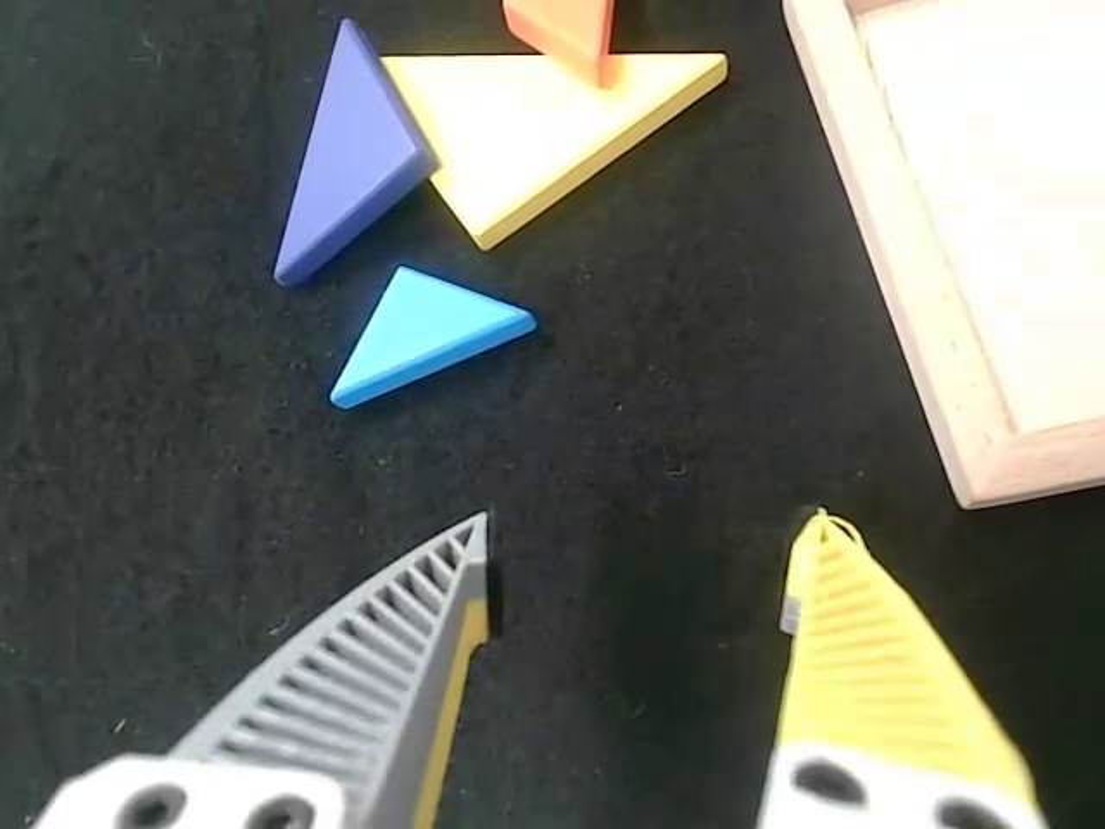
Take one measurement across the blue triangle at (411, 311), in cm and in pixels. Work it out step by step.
Actual size: about 2.5 cm
Opposite edges: (396, 274), (437, 372)
Size in the image = sqrt((437 - 396)^2 + (372 - 274)^2) = 106 px
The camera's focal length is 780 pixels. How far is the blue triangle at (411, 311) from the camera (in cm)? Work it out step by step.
Distance = focal length * actual size / size in the image = 780 * 2.5 / 106 = 18.4 cm
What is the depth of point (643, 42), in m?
0.189
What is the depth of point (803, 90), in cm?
17.5
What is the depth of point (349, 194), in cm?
18.3
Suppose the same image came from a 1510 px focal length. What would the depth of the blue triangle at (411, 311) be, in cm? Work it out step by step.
Distance = focal length * actual size / size in the image = 1510 * 2.5 / 106 = 35.6 cm
